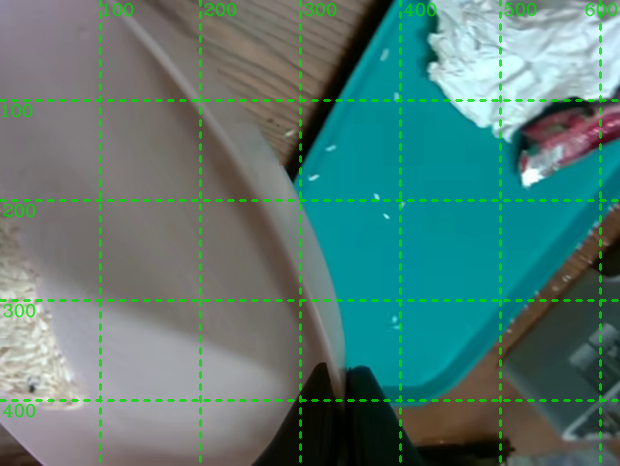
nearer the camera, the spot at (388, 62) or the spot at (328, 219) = spot at (388, 62)
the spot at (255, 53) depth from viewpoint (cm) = 21.6
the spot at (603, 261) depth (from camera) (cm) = 44.0
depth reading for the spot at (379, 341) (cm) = 39.2
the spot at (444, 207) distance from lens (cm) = 31.6
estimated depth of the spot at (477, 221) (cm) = 33.8
